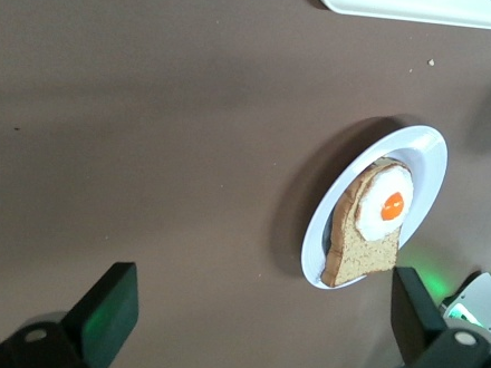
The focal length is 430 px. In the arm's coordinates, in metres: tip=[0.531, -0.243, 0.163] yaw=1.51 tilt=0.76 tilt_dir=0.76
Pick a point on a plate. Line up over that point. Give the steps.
Plate: pixel (419, 146)
Where the gripper would land: (125, 108)
Offset right in the image: about 0.284 m
Offset up in the image: about -0.138 m
Image right, in the arm's axes = (cos(yaw), sin(yaw)) = (cos(1.51), sin(1.51)) = (0.061, 0.998)
Image up, in the arm's axes = (-sin(yaw), cos(yaw)) = (-0.998, 0.061)
Move = offset right * image right + offset up * image up = 0.284 * (0.061, 0.998) + (-0.138) * (-0.998, 0.061) = (0.155, 0.275) m
New position = tip + move = (0.531, -0.243) + (0.155, 0.275) = (0.686, 0.032) m
Length of the move = sqrt(0.155^2 + 0.275^2) = 0.316 m
Lined up before the move (within 0.02 m)? 0.316 >= 0.02, so no
